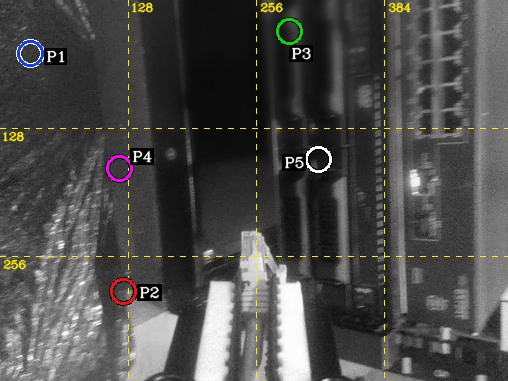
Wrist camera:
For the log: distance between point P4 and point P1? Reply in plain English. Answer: Around 5.3 inches, point to point.
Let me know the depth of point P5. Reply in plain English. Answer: Point P5 sits about 12.6 inches away.
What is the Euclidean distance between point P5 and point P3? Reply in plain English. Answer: About 3.3 inches, straight-line.
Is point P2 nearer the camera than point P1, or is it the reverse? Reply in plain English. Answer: Point P1, I think.
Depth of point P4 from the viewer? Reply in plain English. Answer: Looks like 16.3 inches.
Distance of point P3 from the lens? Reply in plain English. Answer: 12.4 inches, roughly.
